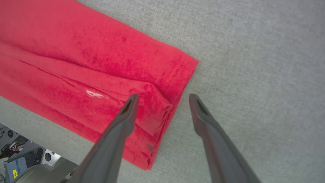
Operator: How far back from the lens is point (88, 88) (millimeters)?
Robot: It's about 139mm away.
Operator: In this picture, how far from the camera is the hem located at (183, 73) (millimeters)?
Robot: About 128mm.
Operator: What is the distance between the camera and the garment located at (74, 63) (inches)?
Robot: Around 5in.
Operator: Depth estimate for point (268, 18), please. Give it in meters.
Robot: 0.12m.
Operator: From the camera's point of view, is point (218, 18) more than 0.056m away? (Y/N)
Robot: Y
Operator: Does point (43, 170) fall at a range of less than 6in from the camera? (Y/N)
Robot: N
